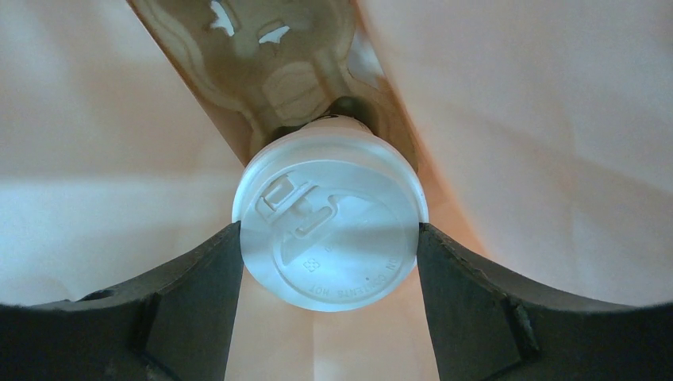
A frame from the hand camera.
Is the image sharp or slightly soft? Slightly soft
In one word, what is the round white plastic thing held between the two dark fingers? Lid
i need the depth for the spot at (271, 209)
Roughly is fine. That's 0.13 metres.
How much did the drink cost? Can't tell from the photo
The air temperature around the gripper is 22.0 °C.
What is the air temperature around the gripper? The air temperature around the gripper is 22.0 °C.
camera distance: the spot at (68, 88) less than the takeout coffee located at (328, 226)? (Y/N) N
